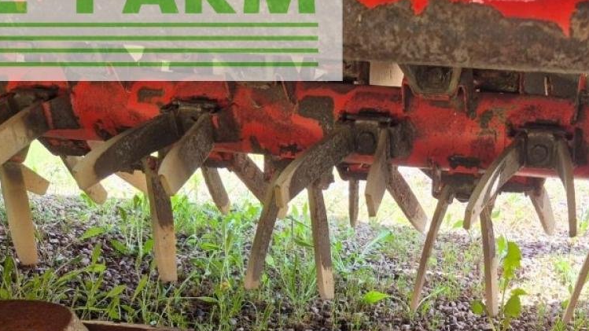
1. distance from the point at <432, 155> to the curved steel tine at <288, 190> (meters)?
0.22 m.
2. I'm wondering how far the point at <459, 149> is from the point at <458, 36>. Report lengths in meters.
0.34 m.
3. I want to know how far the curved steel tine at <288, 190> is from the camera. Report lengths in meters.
1.26 m.
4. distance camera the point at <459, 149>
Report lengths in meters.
1.39 m.
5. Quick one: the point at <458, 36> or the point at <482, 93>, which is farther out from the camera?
The point at <482, 93>.
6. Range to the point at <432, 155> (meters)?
1.41 m.
